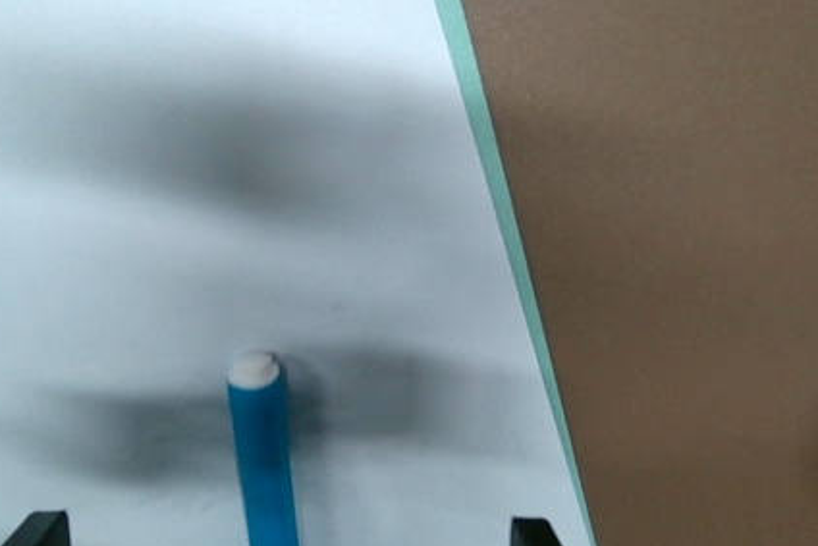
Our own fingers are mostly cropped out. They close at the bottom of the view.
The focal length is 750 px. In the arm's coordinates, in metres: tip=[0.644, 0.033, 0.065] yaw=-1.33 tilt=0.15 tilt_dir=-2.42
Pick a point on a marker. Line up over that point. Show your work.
Marker: at (257, 377)
Spot straight below the gripper: (293, 417)
Error right in the picture ~ -0.010 m
Error up in the picture ~ 0.013 m
Picture right, in the arm's axes = (cos(yaw), sin(yaw)) = (cos(-1.33), sin(-1.33)) = (0.238, -0.971)
Picture up, in the arm's axes = (-sin(yaw), cos(yaw)) = (0.971, 0.238)
Move = error right * picture right + error up * picture up = -0.010 * (0.238, -0.971) + 0.013 * (0.971, 0.238) = (0.010, 0.013) m
Goal = tip + move = (0.644, 0.033) + (0.010, 0.013) = (0.654, 0.046) m
Length of the move = sqrt(0.010**2 + 0.013**2) = 0.016 m
Lined up already (within 0.02 m)? 0.016 < 0.02, so yes
